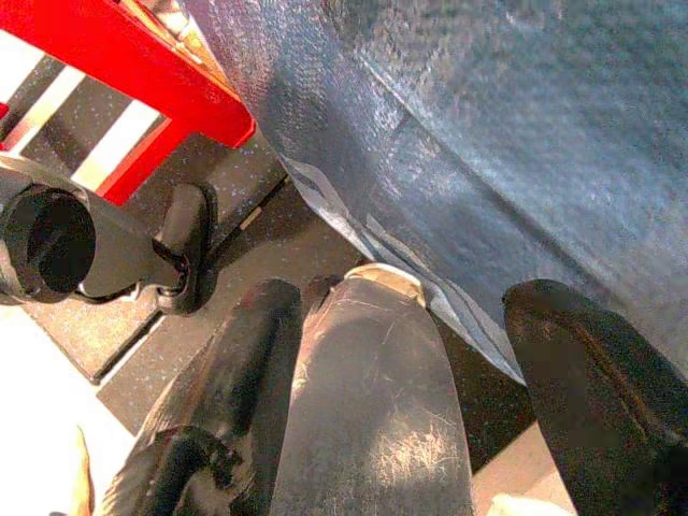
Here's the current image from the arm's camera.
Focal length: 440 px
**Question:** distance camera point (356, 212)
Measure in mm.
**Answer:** approx. 210mm

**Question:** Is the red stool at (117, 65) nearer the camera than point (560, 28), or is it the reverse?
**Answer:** point (560, 28)

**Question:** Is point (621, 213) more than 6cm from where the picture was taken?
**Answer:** yes

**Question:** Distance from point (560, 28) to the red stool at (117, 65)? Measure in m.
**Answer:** approx. 0.377m

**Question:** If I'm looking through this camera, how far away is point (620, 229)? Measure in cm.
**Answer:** approx. 10.1cm

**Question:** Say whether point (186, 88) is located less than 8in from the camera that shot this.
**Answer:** no

